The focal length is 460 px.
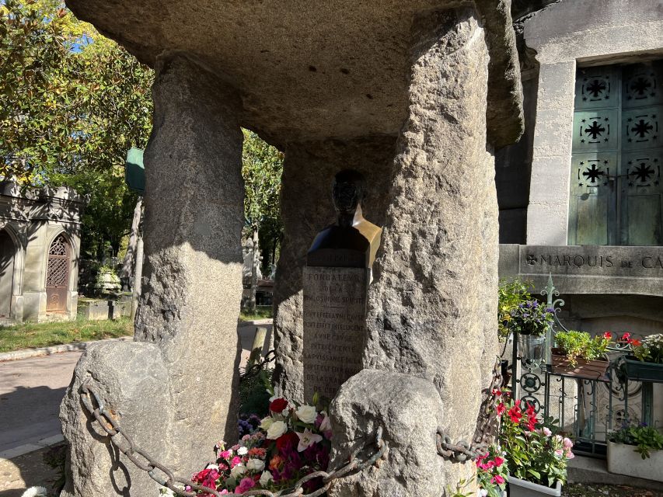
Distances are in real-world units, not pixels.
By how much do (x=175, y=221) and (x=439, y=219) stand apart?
169cm

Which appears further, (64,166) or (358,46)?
(64,166)

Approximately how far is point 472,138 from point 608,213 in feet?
20.6

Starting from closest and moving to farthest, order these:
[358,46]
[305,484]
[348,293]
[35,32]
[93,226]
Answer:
[305,484] → [358,46] → [348,293] → [35,32] → [93,226]

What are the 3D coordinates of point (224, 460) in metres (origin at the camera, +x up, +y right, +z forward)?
(-1.45, -0.73, 3.12)

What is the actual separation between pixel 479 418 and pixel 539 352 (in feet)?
7.18

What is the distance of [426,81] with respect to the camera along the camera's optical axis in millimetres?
2393

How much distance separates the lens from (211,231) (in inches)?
122

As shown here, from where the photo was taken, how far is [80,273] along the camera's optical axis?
951 inches

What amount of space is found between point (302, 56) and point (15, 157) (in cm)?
851

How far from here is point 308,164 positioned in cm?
480

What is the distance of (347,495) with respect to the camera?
2.05m

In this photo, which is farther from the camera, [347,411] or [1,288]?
[1,288]

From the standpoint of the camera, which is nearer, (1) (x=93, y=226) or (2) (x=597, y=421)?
(2) (x=597, y=421)

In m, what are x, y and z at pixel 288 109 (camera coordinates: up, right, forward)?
(1.25, -0.39, 4.11)

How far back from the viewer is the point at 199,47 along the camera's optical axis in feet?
10.0

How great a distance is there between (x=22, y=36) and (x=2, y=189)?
637cm

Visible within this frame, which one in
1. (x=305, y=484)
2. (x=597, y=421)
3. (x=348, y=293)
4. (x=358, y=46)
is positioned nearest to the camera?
(x=305, y=484)

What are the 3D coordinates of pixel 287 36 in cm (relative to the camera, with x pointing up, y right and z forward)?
(136, -28, 292)

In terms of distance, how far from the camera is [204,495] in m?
2.61

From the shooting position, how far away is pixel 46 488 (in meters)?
3.25

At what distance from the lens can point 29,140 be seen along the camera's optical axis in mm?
8422

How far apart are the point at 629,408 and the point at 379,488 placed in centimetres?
523
